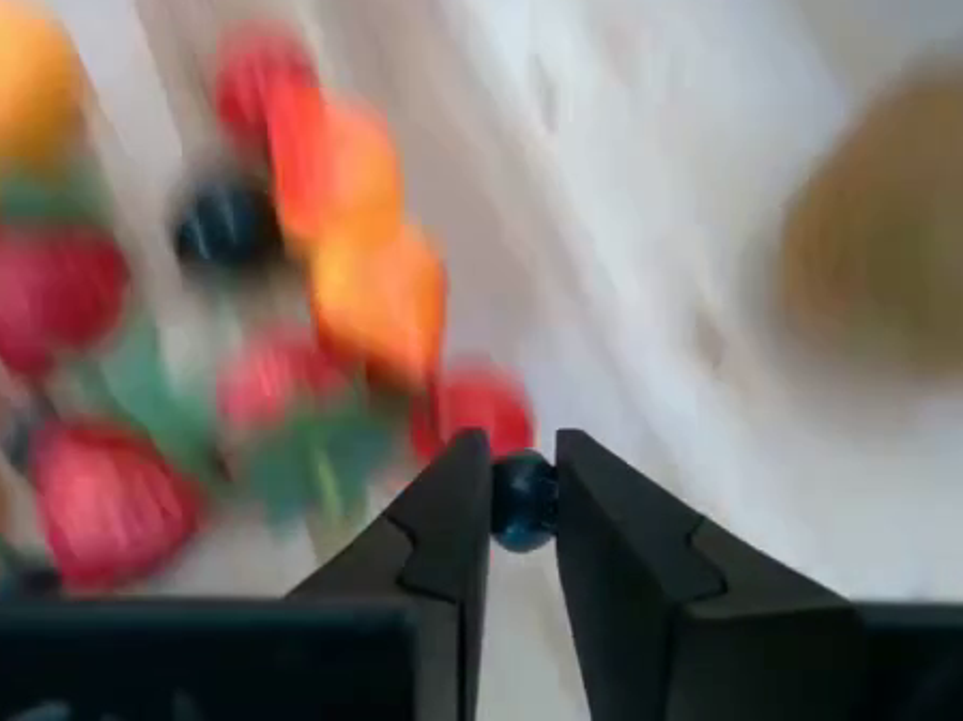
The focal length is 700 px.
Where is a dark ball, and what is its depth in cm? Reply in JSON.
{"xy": [525, 473], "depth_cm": 9.9}
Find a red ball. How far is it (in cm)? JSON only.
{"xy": [264, 56], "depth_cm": 16.0}
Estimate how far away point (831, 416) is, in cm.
16.4
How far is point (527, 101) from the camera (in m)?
0.187
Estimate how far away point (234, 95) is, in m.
0.161
